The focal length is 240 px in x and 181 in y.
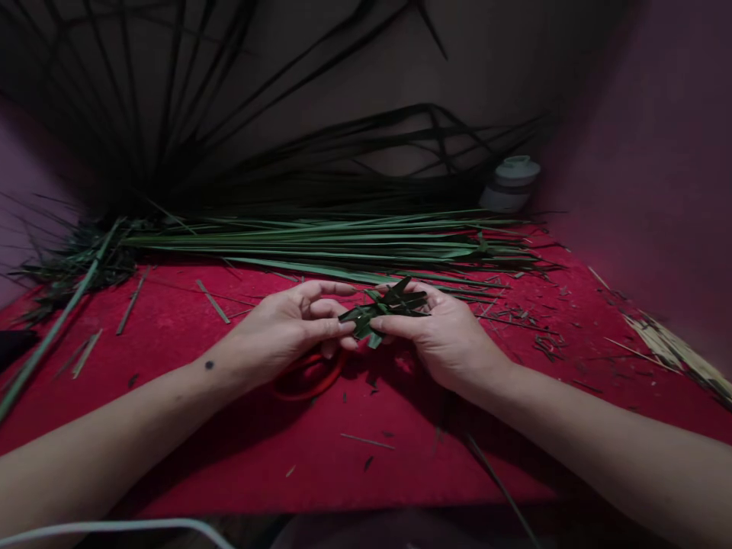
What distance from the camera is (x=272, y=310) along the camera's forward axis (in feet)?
0.597

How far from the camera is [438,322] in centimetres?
17.9

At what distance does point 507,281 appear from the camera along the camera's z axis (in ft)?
1.061

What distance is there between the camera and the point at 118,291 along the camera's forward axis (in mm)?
332

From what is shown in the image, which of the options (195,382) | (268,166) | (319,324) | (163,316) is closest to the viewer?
(195,382)

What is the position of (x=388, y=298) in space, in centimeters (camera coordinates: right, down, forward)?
(2.0, 2.9, 21.8)

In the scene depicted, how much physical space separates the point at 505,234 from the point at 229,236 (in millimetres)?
448

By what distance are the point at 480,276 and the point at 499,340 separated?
119 millimetres

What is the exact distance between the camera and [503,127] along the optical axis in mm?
410

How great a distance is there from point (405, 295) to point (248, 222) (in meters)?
0.334

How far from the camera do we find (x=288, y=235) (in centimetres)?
38.0

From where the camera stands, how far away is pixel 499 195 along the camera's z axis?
1.420 feet

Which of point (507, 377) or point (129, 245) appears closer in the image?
point (507, 377)

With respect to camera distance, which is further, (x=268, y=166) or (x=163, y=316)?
(x=268, y=166)

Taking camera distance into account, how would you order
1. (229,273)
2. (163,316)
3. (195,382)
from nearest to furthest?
(195,382)
(163,316)
(229,273)

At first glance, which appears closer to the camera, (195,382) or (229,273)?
(195,382)

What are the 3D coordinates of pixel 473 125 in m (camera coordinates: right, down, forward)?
(0.183, -0.337, 0.405)

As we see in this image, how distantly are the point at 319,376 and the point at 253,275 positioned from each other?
0.210 metres

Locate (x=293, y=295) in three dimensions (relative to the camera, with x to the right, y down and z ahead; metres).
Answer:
(-0.059, 0.022, 0.198)

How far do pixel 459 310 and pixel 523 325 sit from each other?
13.2 centimetres

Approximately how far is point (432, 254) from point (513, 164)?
0.852 feet

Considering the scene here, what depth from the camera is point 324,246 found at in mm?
362

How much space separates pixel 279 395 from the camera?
21.6 centimetres
